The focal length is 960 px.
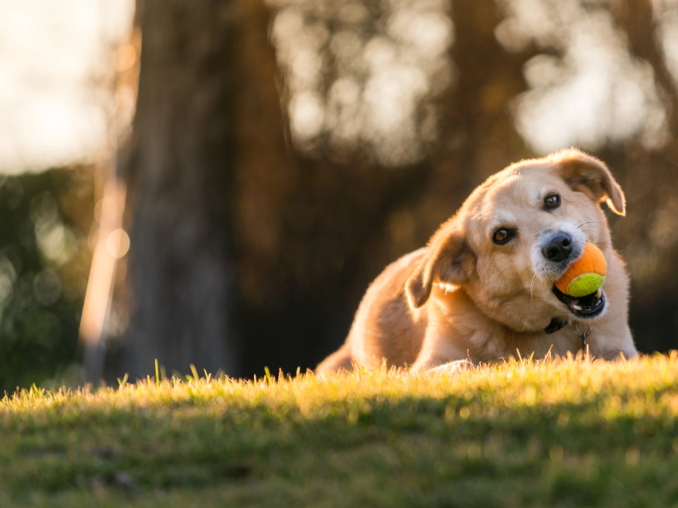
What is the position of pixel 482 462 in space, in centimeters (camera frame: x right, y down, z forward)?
(57, 84, 381)

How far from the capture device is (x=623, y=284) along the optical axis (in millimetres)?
6889

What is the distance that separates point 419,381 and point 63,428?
75.4 inches

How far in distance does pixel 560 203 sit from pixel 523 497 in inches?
133

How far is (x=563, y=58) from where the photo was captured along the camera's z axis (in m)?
11.1

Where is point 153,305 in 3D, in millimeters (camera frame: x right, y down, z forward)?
(-2544, 709, 13291)

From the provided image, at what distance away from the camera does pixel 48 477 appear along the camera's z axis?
4203 millimetres

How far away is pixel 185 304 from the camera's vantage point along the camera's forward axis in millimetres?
13238

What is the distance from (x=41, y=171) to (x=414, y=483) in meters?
11.9

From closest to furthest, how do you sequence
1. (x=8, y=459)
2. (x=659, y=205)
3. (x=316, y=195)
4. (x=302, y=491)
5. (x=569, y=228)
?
1. (x=302, y=491)
2. (x=8, y=459)
3. (x=569, y=228)
4. (x=659, y=205)
5. (x=316, y=195)

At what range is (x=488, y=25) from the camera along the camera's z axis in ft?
37.8

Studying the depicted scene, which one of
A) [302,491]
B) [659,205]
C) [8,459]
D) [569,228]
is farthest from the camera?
[659,205]

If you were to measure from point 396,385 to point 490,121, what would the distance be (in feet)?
22.4

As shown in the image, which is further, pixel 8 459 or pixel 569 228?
pixel 569 228

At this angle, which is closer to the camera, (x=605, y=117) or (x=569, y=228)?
(x=569, y=228)

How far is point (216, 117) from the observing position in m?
13.1

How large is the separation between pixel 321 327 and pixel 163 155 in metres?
3.22

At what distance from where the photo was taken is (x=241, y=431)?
4.57 metres

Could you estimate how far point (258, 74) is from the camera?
42.1 feet

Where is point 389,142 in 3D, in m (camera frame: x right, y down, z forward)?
(0.63, -1.38, 11.86)

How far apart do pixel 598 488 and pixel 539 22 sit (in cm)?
869

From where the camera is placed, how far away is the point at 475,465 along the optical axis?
3.80 m

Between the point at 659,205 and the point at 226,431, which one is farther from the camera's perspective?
the point at 659,205
